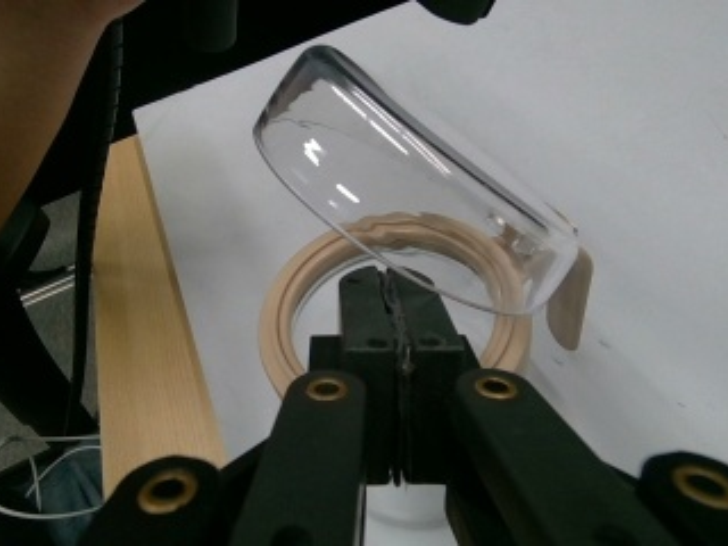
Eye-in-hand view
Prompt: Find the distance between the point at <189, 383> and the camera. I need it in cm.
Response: Close to 26.2 cm.

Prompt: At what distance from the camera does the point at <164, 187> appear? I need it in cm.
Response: About 35.0 cm.

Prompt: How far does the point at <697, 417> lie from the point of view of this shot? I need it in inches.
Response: It's about 7.9 in away.

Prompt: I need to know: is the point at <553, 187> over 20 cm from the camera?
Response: Yes.

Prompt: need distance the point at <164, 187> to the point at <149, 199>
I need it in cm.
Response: Around 2.1 cm.

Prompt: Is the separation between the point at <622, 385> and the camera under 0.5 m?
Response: Yes.

